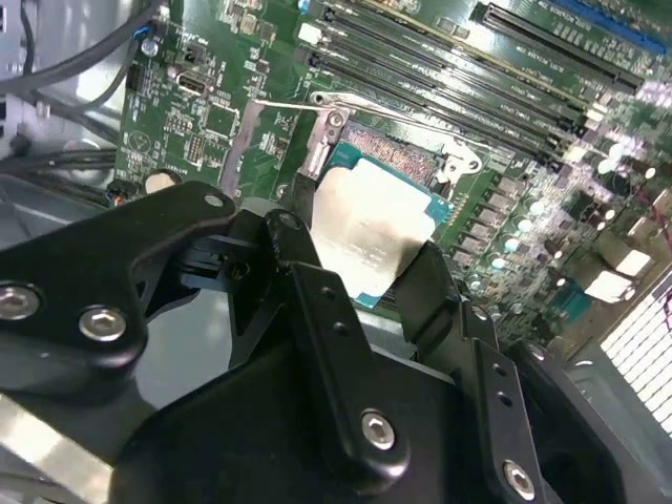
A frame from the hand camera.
Checking the cpu located at [368, 235] against the point at [212, 45], the one with less depth is the cpu located at [368, 235].
Relative to the camera, the point at [492, 427] sits at a depth of 7.5 cm.
Along the camera's viewing axis, the point at [104, 461] is 5.4 cm out.
The distance from the cpu located at [368, 235] to the point at [492, 427] is 7.9 cm.
Seen from the camera, the point at [21, 72] lies at a depth of 22.3 cm.
The depth of the point at [570, 65] is 20.8 cm.
Depth comparison of the point at [456, 420] and the point at [630, 264]: the farther is the point at [630, 264].
